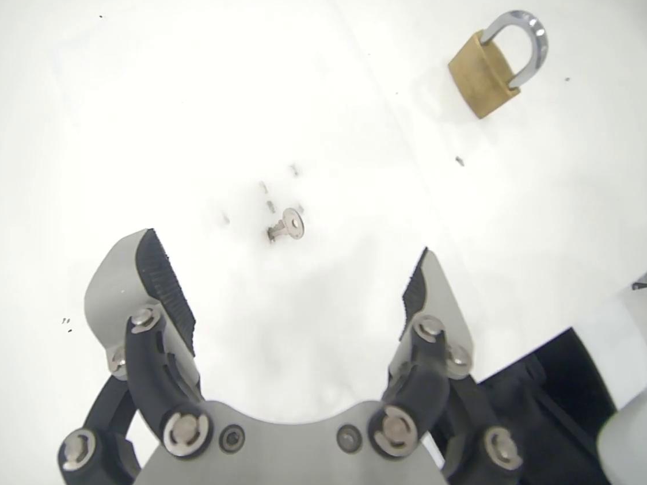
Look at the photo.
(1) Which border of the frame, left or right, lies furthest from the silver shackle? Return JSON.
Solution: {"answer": "left"}
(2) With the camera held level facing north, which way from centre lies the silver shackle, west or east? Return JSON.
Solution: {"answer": "east"}
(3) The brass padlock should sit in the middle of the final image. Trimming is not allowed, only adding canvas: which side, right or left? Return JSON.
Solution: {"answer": "right"}
